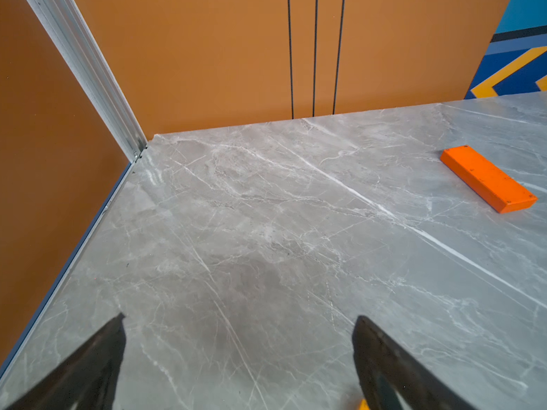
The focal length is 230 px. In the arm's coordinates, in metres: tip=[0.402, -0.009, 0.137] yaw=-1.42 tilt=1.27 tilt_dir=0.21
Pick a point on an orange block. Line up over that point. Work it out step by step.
Orange block: pixel (502, 192)
Spot straight below the gripper: (269, 389)
Error right in the picture ≈ 0.252 m
Error up in the picture ≈ 0.140 m
Picture right, in the arm's axes = (cos(yaw), sin(yaw)) = (cos(-1.42), sin(-1.42)) = (0.150, -0.989)
Picture up, in the arm's axes = (-sin(yaw), cos(yaw)) = (0.989, 0.150)
Move = error right · picture right + error up · picture up = 0.252 · (0.150, -0.989) + 0.140 · (0.989, 0.150) = (0.176, -0.228) m
New position = tip + move = (0.402, -0.009) + (0.176, -0.228) = (0.578, -0.237) m
Length of the move = √(0.176² + (-0.228)²) = 0.288 m
Lined up before the move (within 0.02 m)? 0.288 ≥ 0.02, so no
